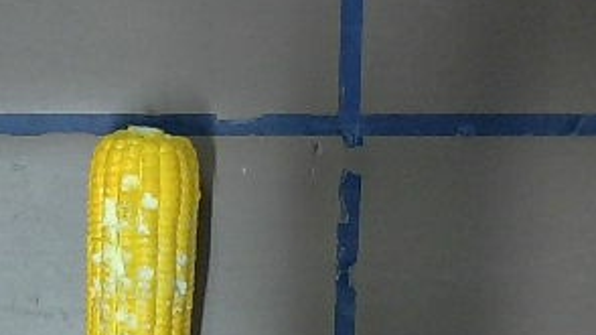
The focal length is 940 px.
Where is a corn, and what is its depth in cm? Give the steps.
Position in the image: (144, 175)
Opposite edges: (86, 318), (189, 320)
Apparent size = √((189 − 86)² + (320 − 318)²) = 103 px
Physical size ≈ 4.7 cm
Depth = focal length × physical size / apparent size = 940 × 4.7 / 103 = 42.9 cm
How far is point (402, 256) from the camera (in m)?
0.452
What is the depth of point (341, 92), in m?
0.436
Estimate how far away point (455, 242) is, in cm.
44.9
